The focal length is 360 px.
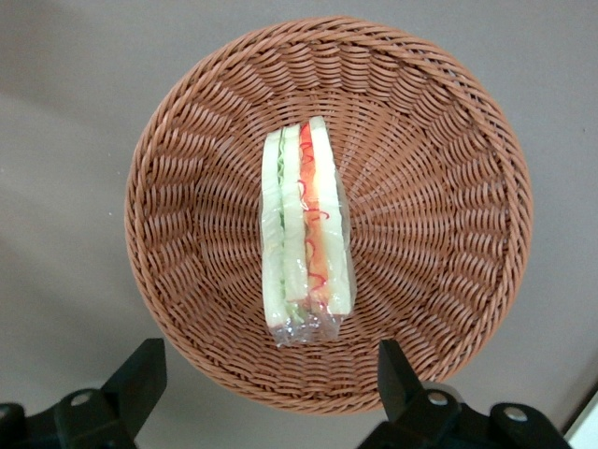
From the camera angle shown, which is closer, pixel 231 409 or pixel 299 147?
pixel 299 147

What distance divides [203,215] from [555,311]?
0.319m

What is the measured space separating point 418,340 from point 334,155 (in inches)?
6.45

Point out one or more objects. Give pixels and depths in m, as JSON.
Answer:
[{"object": "basket", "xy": [448, 235], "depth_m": 0.295}, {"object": "sandwich", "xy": [306, 229], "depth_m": 0.211}]

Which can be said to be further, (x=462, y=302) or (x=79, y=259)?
(x=79, y=259)

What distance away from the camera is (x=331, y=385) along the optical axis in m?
0.299

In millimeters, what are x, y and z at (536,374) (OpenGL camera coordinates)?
(216, -133, -331)

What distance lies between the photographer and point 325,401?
0.288 meters

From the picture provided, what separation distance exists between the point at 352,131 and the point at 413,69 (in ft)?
0.211

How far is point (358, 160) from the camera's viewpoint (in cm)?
28.6

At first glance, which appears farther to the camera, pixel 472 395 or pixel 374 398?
pixel 472 395

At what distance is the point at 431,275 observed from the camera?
30.0cm

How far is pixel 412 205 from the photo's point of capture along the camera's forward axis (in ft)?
0.951

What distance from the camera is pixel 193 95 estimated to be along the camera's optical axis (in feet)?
0.812

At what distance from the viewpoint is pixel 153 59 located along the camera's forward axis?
297 mm

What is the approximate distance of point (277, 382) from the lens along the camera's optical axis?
0.301m

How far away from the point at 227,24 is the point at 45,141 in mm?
191

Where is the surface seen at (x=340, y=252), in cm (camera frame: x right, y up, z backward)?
(2.2, -1.3, -20.4)
